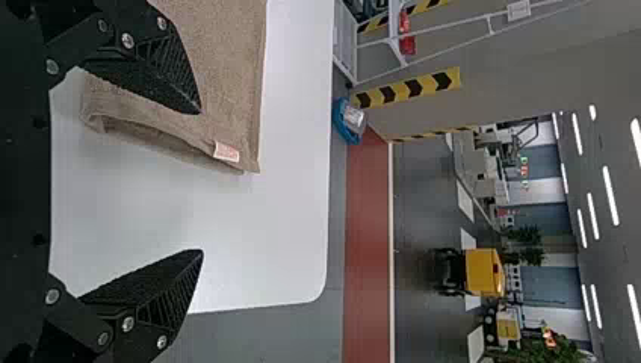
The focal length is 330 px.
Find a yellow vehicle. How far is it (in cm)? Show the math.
Pixel: (470, 274)
Edge pixels: (470, 250), (470, 294)
Apparent span = 294 - 250 = 44 px
True span: about 54.1 cm
Distance = focal length * true span / apparent span = 330 * 54.1 / 44 = 405.8 cm
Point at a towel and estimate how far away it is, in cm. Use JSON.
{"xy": [221, 26], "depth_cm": 32.5}
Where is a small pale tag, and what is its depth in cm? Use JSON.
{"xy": [226, 153], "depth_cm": 28.8}
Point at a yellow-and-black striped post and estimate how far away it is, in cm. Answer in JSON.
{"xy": [425, 85], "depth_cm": 218.5}
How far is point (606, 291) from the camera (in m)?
7.981
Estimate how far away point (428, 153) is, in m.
4.606
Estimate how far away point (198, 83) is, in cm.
29.4
